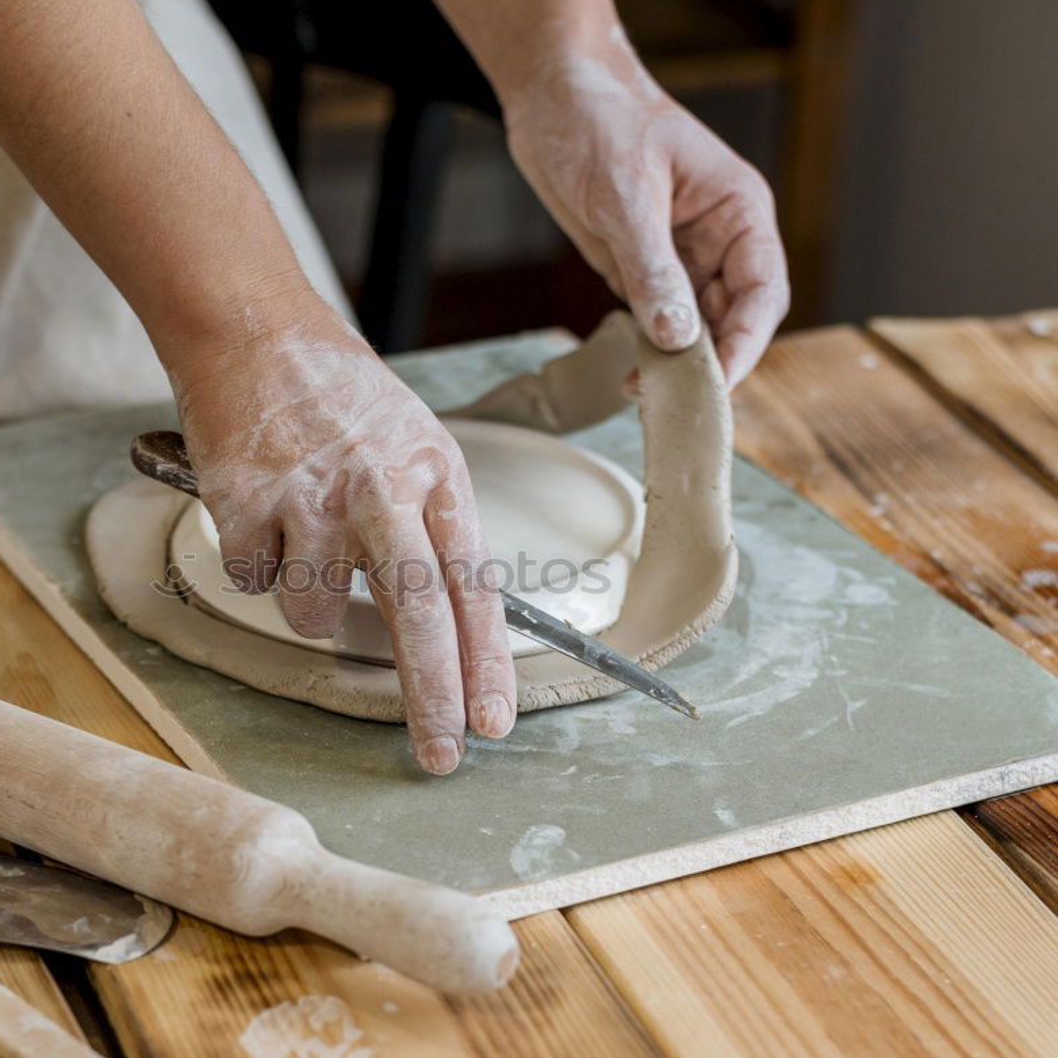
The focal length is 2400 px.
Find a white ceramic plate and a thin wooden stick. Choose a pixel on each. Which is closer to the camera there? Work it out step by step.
White ceramic plate: pixel (526, 537), depth ~ 83.7 cm
Thin wooden stick: pixel (0, 1020), depth ~ 65.5 cm
Compare the depths: 65.5 < 83.7
Closer: thin wooden stick
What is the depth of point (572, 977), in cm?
68.2
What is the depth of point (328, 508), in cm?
73.6
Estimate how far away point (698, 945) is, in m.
0.69
